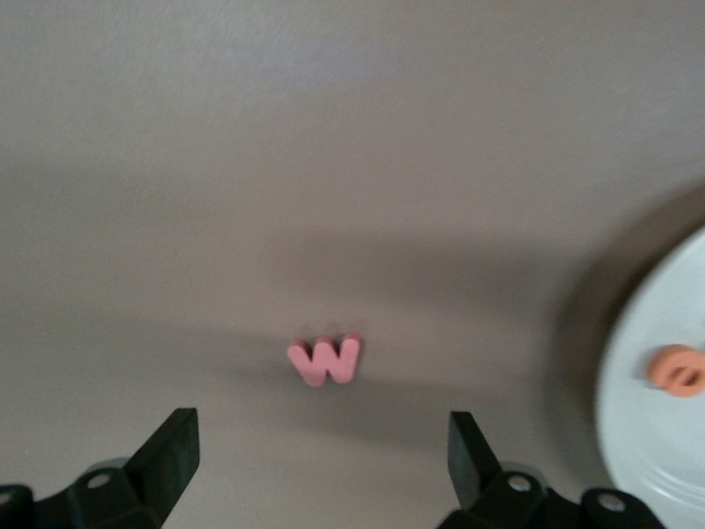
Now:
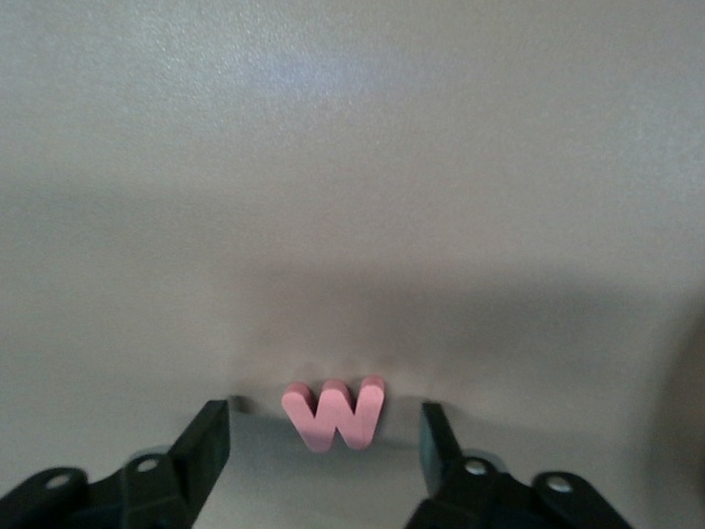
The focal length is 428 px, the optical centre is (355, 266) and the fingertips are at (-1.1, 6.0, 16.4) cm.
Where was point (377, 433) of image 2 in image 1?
[357, 371]
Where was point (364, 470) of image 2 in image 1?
[347, 396]
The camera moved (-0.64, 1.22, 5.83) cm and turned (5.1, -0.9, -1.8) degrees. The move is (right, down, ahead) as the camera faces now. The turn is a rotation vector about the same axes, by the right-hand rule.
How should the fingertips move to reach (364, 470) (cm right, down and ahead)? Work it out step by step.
Same point in image 1: (347, 396)
Lens distortion: small
With the camera's turn undone = (347, 396) rotated by (-5.1, 0.9, 1.8) degrees = (349, 439)
Shift in y = 439 - 470 = -31 px
Pixels from centre = 439 - 266 = 173 px
Depth = (focal length * move down - pixels from centre * move ahead) / shift = (428 * 1.22 - 173 * 5.83) / (-31) = (522.16 - 1008.59) / (-31) = -486.43 / (-31) = 15.7 cm
Right of the camera = (x - centre x) * depth / focal length = (364 - 355) * 15.7 / 428 = 0.3 cm
Down from the camera = (y - centre y) * depth / focal length = (470 - 266) * 15.7 / 428 = 7.5 cm
From the fingertips = (right, down, depth) - fingertips = (0.3, 7.5, 15.7) - (-1.1, 6.0, 16.4) = (1.4, 1.5, -0.7) cm
Between the fingers? maybe
